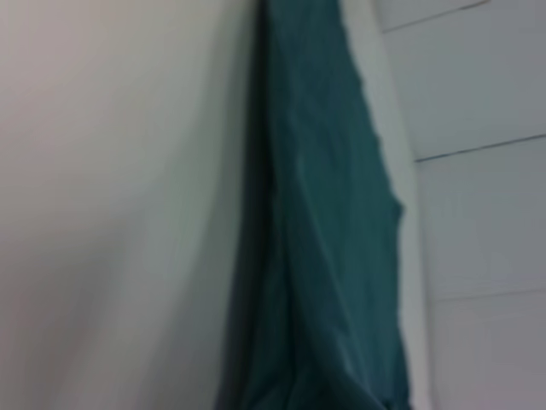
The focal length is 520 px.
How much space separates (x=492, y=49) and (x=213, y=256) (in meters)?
0.931

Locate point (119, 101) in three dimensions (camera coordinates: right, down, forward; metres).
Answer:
(-0.065, -0.047, 0.228)

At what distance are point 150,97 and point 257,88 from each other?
14.7cm

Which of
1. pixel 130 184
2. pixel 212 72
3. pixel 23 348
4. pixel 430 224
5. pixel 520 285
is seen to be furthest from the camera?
pixel 430 224

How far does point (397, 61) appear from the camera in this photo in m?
1.057

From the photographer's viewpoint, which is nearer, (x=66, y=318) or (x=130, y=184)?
(x=66, y=318)

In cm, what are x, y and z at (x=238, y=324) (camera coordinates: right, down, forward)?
(-1.6, 6.4, 29.1)

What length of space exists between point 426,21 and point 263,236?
80.1 centimetres

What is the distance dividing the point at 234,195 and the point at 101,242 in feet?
0.409

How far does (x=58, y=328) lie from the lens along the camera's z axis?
176mm

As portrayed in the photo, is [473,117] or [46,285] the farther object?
[473,117]

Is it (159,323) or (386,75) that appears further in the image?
(386,75)

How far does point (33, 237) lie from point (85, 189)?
3.3cm

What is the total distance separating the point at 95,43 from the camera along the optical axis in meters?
0.220

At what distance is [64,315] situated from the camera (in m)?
0.180

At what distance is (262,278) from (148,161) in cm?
12.0

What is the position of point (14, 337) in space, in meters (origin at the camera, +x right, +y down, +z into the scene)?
(-0.077, 0.039, 0.159)

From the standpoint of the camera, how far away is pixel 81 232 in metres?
0.194

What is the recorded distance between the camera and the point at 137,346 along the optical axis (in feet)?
0.698

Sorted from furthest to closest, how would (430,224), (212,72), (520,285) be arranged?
(430,224), (520,285), (212,72)

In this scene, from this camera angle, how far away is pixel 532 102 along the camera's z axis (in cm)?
109.7

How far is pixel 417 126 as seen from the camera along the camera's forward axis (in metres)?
1.182

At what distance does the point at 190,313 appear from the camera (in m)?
0.252
